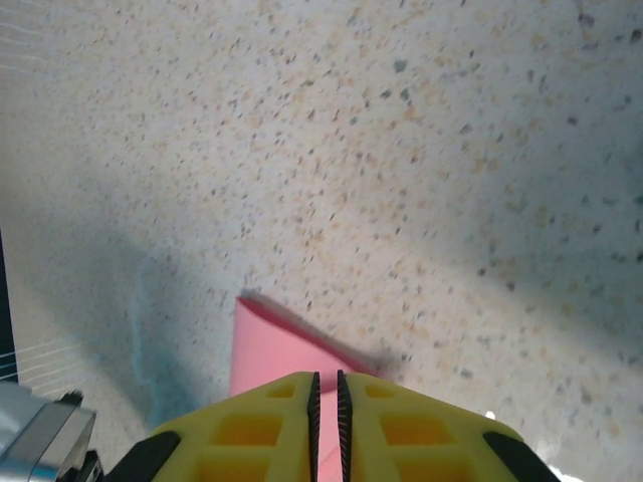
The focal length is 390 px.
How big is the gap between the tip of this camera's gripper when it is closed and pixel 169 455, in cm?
4.4

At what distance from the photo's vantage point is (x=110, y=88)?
0.833ft

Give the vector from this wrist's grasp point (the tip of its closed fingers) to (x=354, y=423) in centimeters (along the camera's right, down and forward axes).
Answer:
(0.4, -0.5, -2.8)

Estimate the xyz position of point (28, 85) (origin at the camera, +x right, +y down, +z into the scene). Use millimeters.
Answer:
(-278, -151, 368)

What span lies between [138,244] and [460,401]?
0.714 feet

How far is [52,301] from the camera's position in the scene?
0.411m

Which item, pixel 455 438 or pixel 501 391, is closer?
pixel 455 438

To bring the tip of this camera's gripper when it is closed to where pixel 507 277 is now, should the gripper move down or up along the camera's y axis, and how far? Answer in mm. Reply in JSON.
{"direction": "up", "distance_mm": 26}

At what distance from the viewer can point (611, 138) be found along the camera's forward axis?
0.088m

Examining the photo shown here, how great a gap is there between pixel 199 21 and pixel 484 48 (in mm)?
139

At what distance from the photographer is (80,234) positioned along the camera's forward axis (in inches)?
12.82

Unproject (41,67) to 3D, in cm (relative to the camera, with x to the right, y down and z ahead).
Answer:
(-24.4, -15.4, 33.8)

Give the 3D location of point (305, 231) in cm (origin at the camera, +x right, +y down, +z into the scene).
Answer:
(-0.7, -0.5, 15.5)

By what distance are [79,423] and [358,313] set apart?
0.472ft

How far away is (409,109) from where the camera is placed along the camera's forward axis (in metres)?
0.120

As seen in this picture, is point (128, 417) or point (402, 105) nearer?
point (402, 105)

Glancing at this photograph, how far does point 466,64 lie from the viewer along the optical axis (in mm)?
107

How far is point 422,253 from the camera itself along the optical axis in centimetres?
12.3

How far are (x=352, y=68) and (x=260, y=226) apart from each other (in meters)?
0.075

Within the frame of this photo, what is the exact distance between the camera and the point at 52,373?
0.450m

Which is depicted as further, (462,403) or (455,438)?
(462,403)

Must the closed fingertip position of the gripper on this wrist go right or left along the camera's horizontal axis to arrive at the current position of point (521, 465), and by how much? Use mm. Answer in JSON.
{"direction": "right", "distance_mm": 26}

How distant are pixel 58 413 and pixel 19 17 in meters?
0.368

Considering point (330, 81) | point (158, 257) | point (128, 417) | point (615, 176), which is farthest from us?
point (128, 417)

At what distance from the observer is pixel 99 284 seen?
31.1cm

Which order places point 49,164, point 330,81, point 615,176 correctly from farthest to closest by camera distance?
1. point 49,164
2. point 330,81
3. point 615,176
